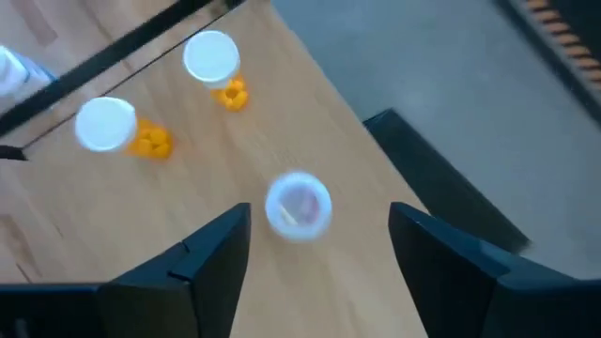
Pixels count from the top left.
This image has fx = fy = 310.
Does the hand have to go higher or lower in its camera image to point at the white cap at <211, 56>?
up
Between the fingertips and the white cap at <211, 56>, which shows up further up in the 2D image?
the white cap at <211, 56>
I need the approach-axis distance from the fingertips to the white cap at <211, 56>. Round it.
7 cm
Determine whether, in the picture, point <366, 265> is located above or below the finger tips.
below
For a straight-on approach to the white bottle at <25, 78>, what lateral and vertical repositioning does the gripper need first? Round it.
29 cm to the left; 4 cm up
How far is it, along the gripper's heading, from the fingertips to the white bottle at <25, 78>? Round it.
22 cm
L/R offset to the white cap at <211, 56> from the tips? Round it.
6 cm to the left
